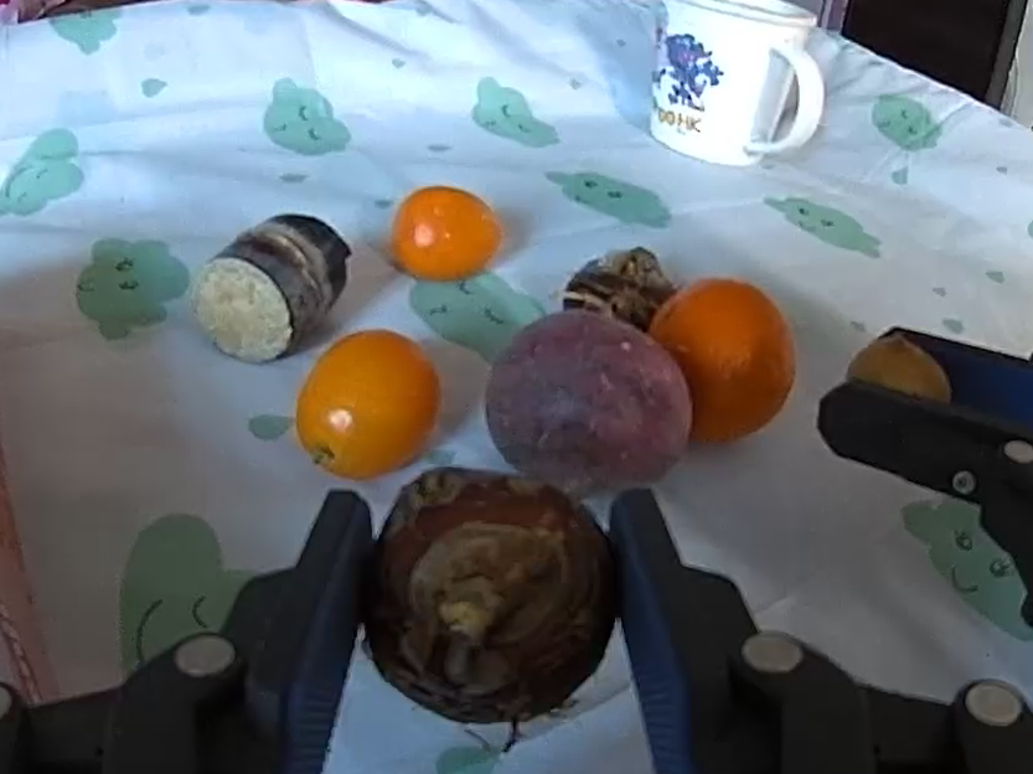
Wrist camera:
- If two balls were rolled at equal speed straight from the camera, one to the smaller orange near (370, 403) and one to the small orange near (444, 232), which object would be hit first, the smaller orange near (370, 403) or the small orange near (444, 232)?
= the smaller orange
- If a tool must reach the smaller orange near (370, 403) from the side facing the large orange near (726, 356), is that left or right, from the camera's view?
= right
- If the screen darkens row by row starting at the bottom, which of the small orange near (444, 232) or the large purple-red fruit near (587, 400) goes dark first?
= the large purple-red fruit
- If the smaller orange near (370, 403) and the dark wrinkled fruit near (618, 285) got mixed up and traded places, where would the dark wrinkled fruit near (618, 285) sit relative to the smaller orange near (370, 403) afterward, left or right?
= left
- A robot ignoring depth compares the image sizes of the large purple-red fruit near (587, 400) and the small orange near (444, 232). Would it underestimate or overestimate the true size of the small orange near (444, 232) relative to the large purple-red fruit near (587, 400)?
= underestimate
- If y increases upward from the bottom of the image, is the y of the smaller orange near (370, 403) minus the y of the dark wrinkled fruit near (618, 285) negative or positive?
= negative
